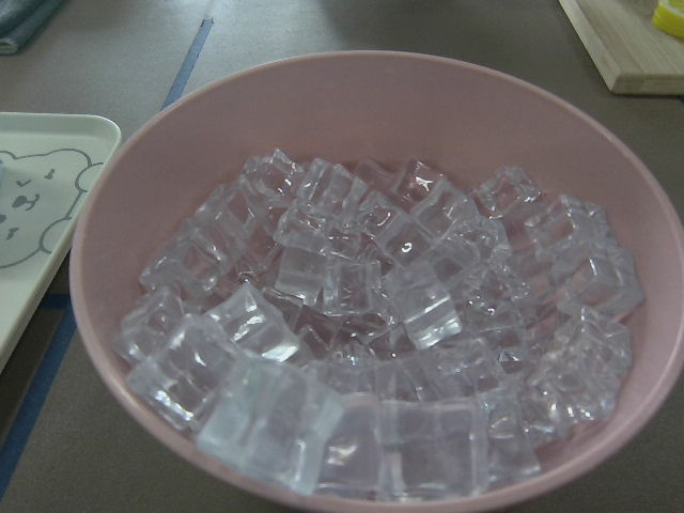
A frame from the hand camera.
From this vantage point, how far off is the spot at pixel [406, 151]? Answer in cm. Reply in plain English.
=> The depth of the spot at pixel [406, 151] is 25.8 cm.
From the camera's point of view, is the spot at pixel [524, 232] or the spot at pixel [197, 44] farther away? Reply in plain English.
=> Comparing the spot at pixel [197, 44] with the spot at pixel [524, 232], the object at greater depth is the spot at pixel [197, 44].
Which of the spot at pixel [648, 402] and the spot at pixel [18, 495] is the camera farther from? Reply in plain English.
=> Comparing how far the spot at pixel [648, 402] and the spot at pixel [18, 495] are from the camera, the farther is the spot at pixel [18, 495].
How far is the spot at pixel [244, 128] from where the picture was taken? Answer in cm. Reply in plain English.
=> The spot at pixel [244, 128] lies at roughly 23.3 cm from the camera.
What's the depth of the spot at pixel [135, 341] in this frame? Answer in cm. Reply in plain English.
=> The z-distance from the camera to the spot at pixel [135, 341] is 14.4 cm.
